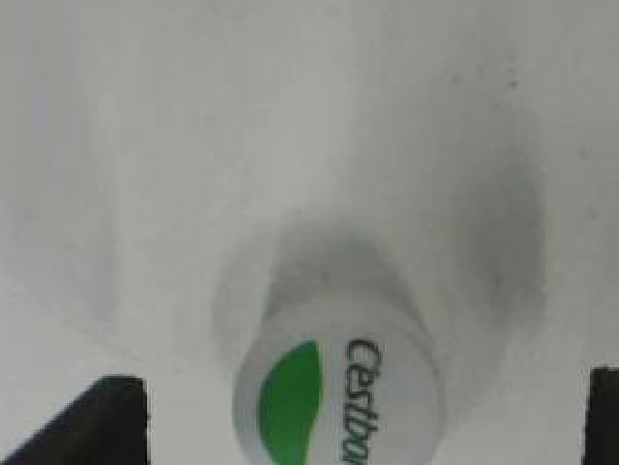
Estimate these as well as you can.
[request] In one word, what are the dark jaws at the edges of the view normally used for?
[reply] Grasping
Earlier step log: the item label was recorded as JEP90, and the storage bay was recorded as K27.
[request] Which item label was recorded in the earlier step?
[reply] The recorded item label was JEP90.
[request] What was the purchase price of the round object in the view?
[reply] The photo cannot show that.
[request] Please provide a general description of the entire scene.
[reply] A round white object with printed dark lettering and a green shape stands on a pale, slightly marked surface. Dark gripper parts are visible at the lower left and right edges, and soft shadows fall across the surface.
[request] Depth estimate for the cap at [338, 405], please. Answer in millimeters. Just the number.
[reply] 125
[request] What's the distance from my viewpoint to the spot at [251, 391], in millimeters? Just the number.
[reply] 129
